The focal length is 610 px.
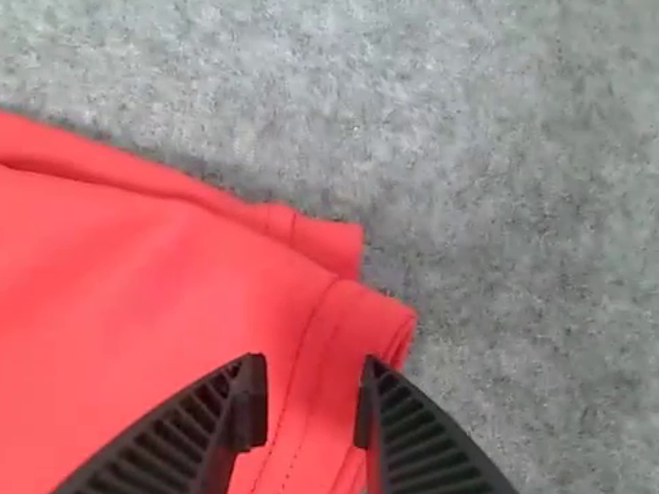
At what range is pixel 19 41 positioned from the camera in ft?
0.569

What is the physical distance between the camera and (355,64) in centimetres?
18.2

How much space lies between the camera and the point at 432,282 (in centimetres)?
18.0

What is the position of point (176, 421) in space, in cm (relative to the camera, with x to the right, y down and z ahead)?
(-2.7, 3.1, 10.7)

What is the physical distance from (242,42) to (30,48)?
6.0 cm

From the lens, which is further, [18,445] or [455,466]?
[18,445]

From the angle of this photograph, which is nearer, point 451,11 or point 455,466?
point 455,466

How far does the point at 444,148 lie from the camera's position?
18.2 cm

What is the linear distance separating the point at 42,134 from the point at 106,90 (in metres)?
0.022

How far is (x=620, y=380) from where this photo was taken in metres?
0.183

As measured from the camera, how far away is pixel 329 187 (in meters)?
0.179

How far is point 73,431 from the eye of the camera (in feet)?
0.504

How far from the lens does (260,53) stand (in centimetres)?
18.0

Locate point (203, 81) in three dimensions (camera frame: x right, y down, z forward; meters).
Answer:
(-0.036, -0.048, 0.178)

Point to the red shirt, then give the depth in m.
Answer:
[65, 356], 0.153 m

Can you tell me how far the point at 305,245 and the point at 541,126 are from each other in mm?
80

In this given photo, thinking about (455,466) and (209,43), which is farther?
(209,43)

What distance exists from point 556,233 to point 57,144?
5.67 inches
